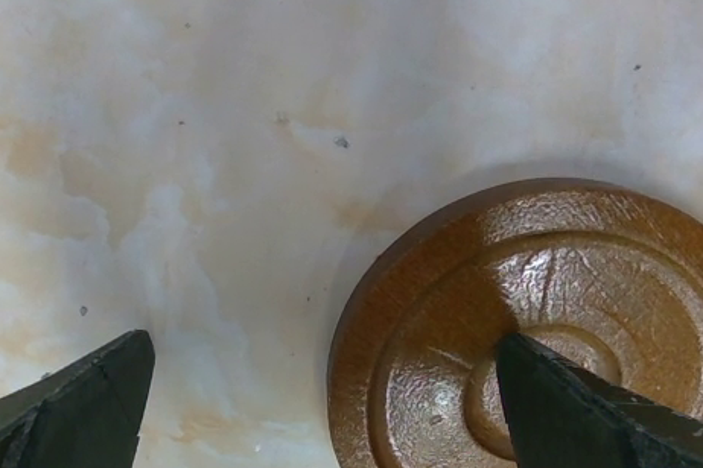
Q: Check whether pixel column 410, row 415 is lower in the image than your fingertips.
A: Yes.
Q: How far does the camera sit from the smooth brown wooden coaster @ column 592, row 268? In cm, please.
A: It's roughly 13.8 centimetres from the lens.
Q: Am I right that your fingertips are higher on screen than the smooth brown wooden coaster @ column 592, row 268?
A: No.
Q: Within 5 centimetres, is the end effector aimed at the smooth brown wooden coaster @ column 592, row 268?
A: No.
